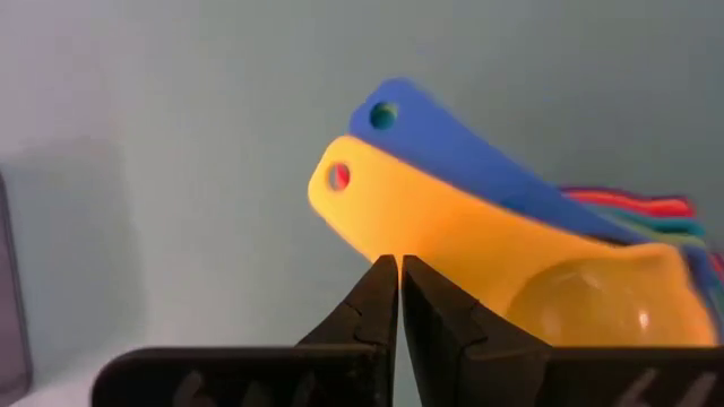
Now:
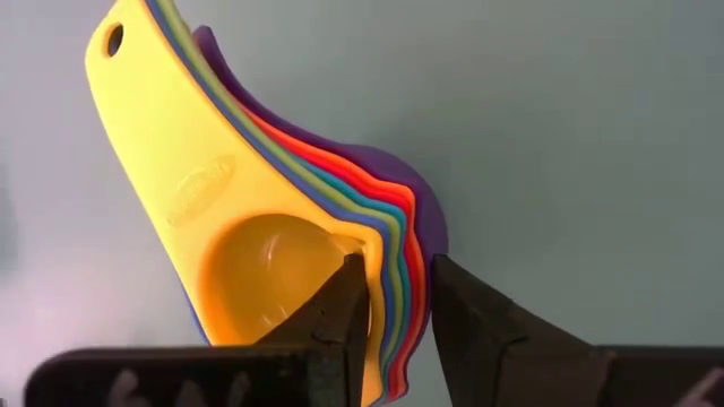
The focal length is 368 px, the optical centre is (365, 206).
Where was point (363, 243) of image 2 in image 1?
moved
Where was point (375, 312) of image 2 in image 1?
moved
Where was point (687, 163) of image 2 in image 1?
out of view
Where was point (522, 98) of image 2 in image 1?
out of view
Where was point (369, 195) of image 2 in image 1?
moved
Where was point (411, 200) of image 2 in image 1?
moved
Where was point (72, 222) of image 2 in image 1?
[230, 289]
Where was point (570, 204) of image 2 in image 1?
out of view
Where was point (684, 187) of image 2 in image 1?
out of view
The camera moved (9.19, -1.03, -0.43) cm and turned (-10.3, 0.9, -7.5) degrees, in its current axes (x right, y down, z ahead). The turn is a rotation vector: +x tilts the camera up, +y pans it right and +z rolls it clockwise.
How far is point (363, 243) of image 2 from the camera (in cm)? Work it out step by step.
Same point in image 1: it moved, so can't triangulate
Depth ≈ 9.1 cm
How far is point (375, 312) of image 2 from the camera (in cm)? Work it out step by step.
Same point in image 1: it moved, so can't triangulate
Depth ≈ 9.3 cm
